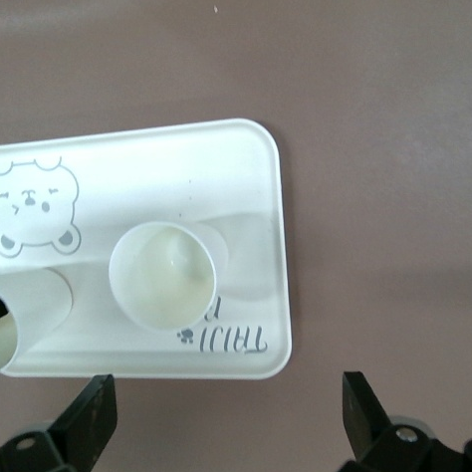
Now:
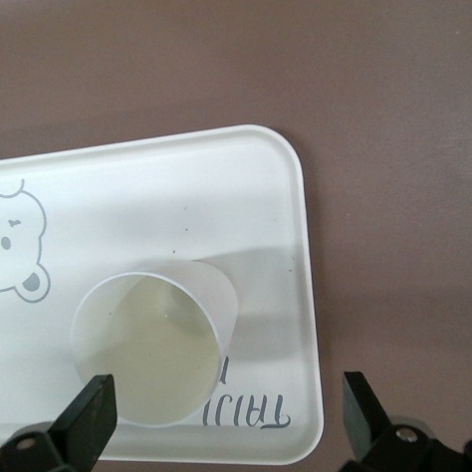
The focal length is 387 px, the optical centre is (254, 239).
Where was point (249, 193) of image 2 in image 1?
[239, 171]
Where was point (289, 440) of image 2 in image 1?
[265, 360]
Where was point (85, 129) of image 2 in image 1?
[111, 118]
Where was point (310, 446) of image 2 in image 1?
[281, 364]
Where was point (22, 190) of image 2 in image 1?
[60, 165]
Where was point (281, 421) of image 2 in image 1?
[260, 347]
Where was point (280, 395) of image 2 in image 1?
[259, 327]
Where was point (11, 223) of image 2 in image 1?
[50, 191]
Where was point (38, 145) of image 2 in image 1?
[73, 130]
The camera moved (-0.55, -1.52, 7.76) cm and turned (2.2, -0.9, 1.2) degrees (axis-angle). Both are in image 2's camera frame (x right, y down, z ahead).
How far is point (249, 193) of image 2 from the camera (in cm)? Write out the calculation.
Match in image 1: (239, 171)
Lens distortion: small
With the camera's turn undone = (239, 171) rotated by (-2.2, 0.9, -1.2) degrees = (244, 187)
Shift in y = 187 - 193 = -6 px, too small to triangulate
Depth ≈ 24.3 cm
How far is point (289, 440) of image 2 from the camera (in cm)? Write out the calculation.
Match in image 1: (265, 360)
Lens distortion: small
With the camera's turn undone = (265, 360) rotated by (-2.2, 0.9, -1.2) degrees = (274, 376)
Shift in y = 376 - 440 = -64 px
Pixels from centre = 376 - 239 = 137 px
Depth = (focal length * move down - pixels from centre * move ahead) / shift = (387 * (-1.52) - 137 * 7.76) / (-64) = (-588.24 - 1063.12) / (-64) = -1651.36 / (-64) = 25.8 cm
